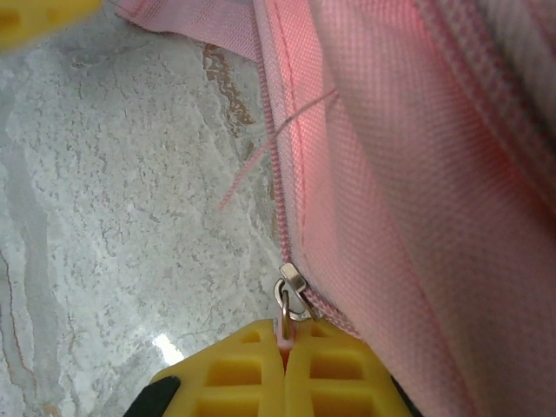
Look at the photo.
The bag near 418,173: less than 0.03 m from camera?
no
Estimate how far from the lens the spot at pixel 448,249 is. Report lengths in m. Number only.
0.061
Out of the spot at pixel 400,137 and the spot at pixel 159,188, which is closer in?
spot at pixel 400,137
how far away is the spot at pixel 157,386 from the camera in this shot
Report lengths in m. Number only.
0.061
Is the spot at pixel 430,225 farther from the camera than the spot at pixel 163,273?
no
